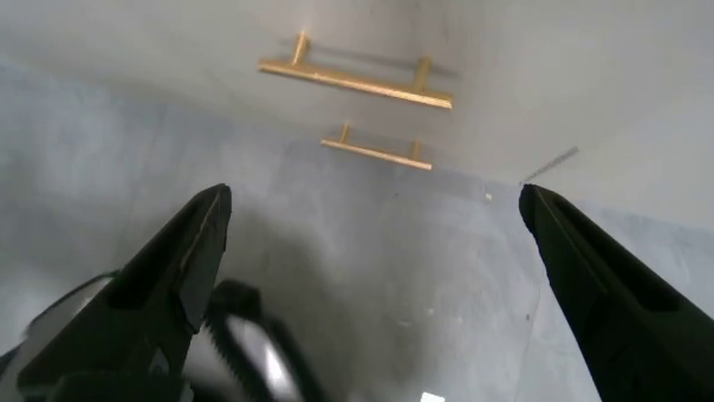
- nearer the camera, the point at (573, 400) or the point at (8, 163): The point at (573, 400)
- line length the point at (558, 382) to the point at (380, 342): 29 centimetres
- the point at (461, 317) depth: 66 centimetres
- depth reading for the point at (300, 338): 69 centimetres
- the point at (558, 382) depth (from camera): 63 centimetres
